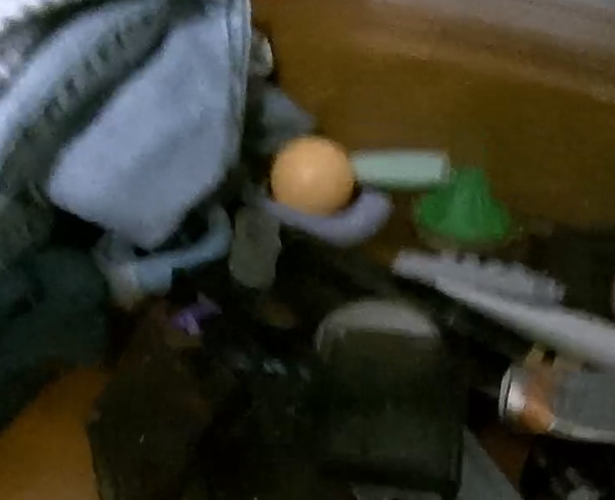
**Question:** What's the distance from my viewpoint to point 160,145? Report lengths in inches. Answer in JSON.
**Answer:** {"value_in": 9.2}

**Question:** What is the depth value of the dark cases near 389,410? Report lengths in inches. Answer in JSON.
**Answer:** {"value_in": 7.6}

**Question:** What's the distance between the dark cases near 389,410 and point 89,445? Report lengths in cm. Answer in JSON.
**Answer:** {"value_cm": 10.8}

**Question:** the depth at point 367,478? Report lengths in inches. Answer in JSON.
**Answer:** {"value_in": 6.9}

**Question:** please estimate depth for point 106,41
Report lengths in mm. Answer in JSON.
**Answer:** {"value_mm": 214}

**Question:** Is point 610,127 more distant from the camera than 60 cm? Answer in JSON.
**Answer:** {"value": false}

